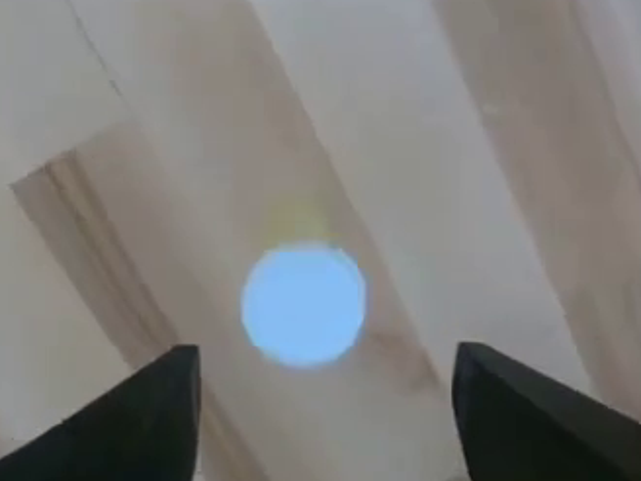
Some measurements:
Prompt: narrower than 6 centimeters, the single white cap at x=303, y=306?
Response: yes

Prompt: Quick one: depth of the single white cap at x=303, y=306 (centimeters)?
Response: 13 centimeters or so.

